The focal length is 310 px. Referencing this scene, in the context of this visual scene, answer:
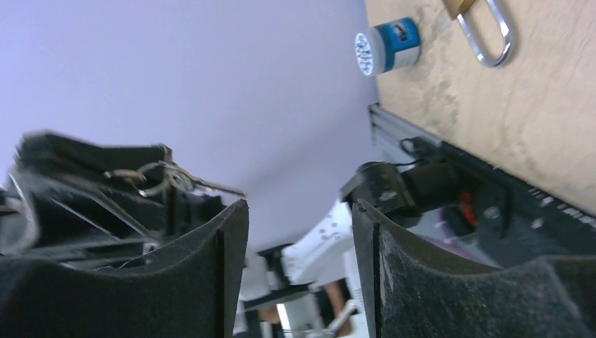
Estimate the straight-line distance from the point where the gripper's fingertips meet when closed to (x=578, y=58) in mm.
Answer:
233

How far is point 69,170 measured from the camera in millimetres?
127

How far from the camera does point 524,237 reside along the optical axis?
321mm

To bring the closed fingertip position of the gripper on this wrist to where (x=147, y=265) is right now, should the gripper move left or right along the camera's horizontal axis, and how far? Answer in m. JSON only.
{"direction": "left", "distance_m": 0.035}

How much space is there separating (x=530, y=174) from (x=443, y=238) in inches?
8.85

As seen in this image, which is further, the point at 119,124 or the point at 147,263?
the point at 119,124

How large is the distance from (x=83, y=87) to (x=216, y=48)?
250 mm

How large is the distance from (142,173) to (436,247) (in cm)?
15.0

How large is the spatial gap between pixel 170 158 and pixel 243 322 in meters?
1.127

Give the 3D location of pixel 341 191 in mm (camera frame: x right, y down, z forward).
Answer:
(53, 24, 422)

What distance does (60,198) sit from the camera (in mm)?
142

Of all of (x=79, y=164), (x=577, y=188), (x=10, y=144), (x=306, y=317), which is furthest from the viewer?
(x=306, y=317)

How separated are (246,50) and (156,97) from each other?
192 mm

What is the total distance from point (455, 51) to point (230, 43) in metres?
0.390

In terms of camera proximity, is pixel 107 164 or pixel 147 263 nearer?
pixel 147 263

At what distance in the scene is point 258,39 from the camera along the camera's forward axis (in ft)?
1.861

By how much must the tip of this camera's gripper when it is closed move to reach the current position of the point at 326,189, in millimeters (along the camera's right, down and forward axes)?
(55, 22, 577)

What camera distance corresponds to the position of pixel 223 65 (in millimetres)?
574

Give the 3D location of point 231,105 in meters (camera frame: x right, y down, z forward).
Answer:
(-0.144, -0.135, 0.608)

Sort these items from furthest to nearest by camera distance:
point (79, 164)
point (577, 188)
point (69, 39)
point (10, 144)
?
point (10, 144) → point (69, 39) → point (577, 188) → point (79, 164)

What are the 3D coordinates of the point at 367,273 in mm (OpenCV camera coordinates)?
(24, 37, 115)

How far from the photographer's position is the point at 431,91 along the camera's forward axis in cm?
42.0

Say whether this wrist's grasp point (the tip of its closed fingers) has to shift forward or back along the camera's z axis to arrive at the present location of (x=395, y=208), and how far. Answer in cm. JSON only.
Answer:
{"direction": "forward", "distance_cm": 21.2}

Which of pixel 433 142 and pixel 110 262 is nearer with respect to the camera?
pixel 110 262

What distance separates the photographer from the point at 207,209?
29.9 centimetres

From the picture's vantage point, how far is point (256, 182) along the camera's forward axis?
2.247 feet

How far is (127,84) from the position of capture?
0.559 meters
